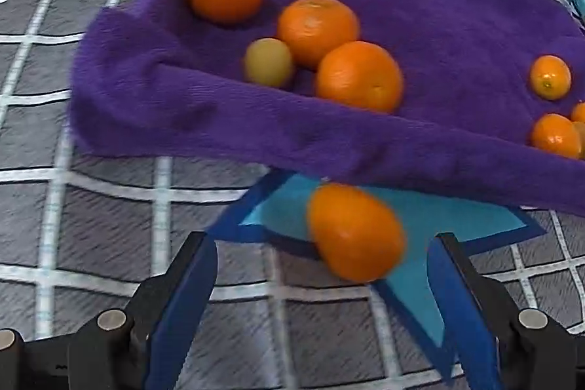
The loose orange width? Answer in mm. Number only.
41
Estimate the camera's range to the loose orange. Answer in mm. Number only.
137
